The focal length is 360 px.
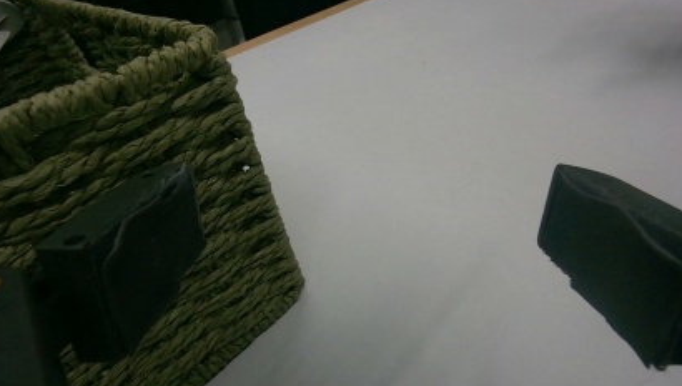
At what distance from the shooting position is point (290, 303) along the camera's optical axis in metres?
0.163

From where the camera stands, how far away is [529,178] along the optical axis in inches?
8.34

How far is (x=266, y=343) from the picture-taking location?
153mm

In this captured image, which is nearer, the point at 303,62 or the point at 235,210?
the point at 235,210

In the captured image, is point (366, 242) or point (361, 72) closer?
point (366, 242)

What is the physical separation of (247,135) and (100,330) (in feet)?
0.260

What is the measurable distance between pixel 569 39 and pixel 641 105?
15.0cm

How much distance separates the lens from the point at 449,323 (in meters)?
0.150

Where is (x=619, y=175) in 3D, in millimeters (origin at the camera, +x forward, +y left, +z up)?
(204, -160, 10)

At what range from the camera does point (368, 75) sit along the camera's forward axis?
0.356 m

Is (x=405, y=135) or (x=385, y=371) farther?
(x=405, y=135)

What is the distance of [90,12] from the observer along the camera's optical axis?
0.172m

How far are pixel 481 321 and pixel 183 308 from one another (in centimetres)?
11.6

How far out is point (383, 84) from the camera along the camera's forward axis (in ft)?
1.100

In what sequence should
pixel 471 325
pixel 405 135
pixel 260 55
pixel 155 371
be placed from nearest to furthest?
1. pixel 155 371
2. pixel 471 325
3. pixel 405 135
4. pixel 260 55

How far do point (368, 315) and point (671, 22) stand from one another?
459mm

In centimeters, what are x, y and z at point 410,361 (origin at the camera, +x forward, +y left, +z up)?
(14.0, -2.7, -6.6)

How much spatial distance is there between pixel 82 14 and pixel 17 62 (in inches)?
9.51

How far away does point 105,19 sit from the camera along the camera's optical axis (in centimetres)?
16.1

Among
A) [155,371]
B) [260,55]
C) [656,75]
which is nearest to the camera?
[155,371]

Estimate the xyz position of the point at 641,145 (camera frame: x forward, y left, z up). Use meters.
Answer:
(0.222, -0.188, 0.030)

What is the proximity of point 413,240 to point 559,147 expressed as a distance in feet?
0.412

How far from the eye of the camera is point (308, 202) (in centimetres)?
22.0
